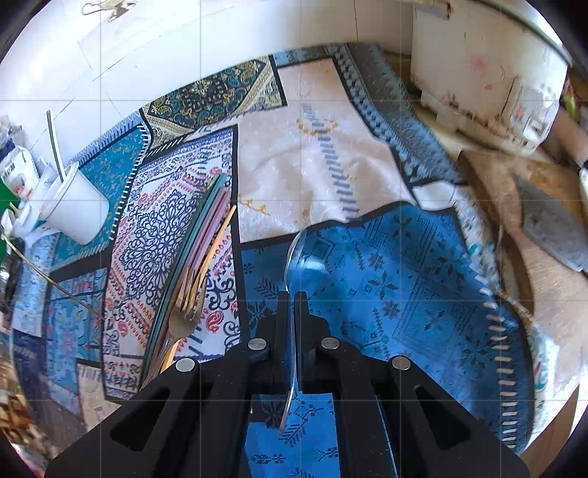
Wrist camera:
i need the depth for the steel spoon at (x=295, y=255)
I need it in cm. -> 17.2
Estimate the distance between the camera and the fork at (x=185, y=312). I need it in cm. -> 16.3
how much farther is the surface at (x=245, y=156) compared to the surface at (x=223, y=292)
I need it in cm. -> 7.2
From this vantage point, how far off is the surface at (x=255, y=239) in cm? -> 18.8
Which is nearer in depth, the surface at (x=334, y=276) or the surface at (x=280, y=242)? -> surface at (x=334, y=276)
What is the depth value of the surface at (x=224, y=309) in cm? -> 16.6
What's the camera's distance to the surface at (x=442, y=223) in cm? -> 16.5
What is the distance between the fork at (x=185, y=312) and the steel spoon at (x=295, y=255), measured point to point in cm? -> 10.0
